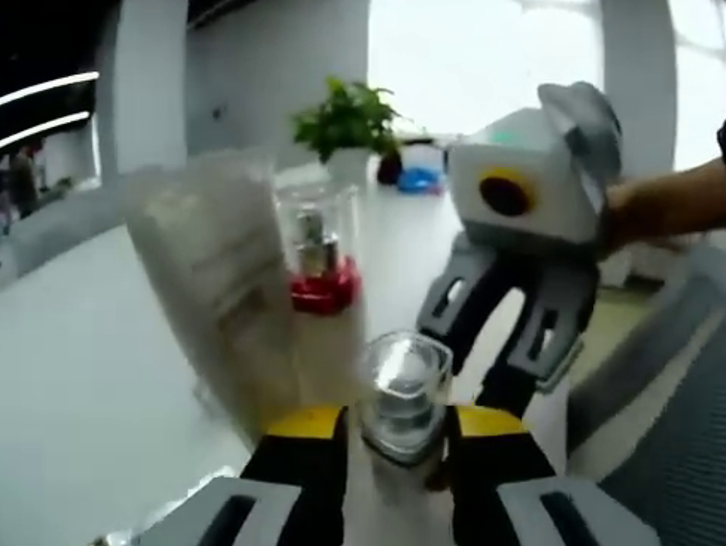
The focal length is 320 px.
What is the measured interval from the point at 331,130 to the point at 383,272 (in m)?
0.59

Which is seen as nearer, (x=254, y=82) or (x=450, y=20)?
(x=450, y=20)

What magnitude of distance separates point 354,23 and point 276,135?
1156 millimetres

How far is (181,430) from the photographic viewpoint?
197 mm

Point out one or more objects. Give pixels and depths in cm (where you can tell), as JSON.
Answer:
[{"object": "white table", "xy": [57, 397]}, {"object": "potted plant", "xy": [346, 121], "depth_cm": 84.8}, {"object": "red collar", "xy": [324, 293], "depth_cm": 12.9}, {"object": "clear cap", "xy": [404, 390]}, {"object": "tall frosted white tube", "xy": [221, 285], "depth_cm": 8.2}]

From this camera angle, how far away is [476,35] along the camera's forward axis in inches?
62.46

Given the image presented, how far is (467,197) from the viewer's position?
0.14 meters

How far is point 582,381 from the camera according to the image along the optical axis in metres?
0.20

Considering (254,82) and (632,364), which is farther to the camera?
(254,82)

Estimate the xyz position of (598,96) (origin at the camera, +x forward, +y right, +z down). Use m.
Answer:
(0.095, 0.103, -0.079)

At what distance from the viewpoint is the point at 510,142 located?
0.11 metres

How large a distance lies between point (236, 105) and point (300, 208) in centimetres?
303.2

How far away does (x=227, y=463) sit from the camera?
17.6cm

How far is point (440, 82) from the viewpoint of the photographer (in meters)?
1.85

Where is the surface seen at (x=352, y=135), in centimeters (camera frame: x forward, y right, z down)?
(84.0, -3.4, -39.0)

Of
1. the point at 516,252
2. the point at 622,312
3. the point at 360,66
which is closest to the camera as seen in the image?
the point at 516,252

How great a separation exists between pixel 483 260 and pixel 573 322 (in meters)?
0.06

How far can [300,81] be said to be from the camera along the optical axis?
2211mm
